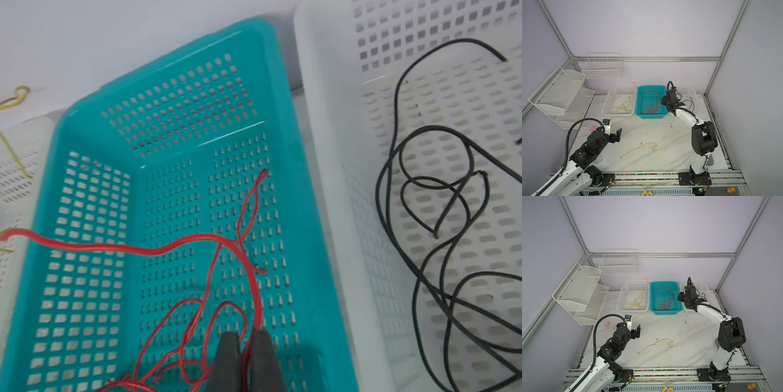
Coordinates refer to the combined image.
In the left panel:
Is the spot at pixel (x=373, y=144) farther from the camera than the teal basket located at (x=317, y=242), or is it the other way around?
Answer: spot at pixel (x=373, y=144)
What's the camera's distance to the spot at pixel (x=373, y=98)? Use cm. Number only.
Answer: 30.5
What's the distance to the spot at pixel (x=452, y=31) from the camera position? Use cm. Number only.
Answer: 28.0
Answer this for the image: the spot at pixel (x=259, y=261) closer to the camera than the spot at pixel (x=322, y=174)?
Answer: no
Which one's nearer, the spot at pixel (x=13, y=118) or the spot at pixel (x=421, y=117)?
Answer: spot at pixel (x=421, y=117)
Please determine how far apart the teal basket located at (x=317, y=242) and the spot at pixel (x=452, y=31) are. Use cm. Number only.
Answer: 24.4
